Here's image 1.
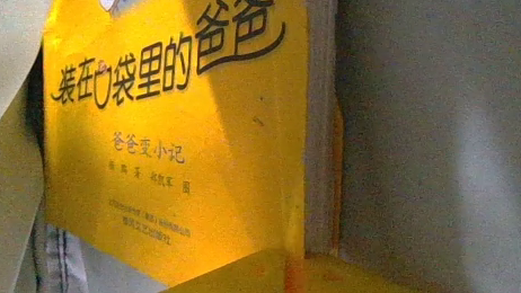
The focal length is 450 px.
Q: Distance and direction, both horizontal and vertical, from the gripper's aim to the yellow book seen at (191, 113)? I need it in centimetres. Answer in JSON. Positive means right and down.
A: {"right_cm": -2.7, "down_cm": -2.1}
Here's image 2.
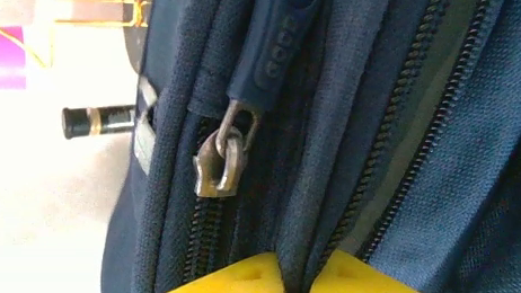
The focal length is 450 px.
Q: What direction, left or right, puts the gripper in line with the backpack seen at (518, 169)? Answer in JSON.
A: {"estimate": "right"}
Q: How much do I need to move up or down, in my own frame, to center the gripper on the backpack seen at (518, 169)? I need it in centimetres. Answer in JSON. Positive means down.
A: {"down_cm": -1.4}
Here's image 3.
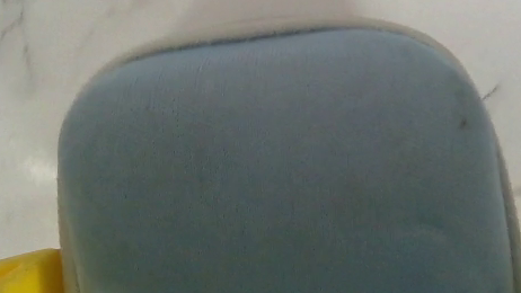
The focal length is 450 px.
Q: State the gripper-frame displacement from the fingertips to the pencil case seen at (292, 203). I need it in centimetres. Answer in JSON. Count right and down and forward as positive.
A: {"right_cm": 0.0, "down_cm": -2.5, "forward_cm": -0.8}
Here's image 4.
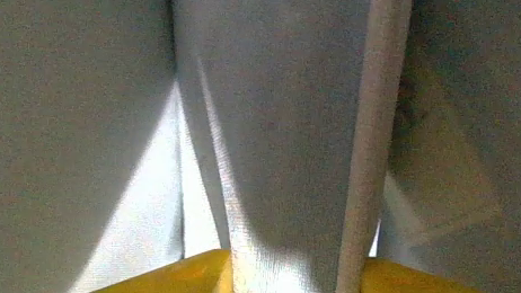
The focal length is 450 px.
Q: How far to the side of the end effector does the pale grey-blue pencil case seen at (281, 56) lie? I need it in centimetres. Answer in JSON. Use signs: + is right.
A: {"right_cm": -0.3}
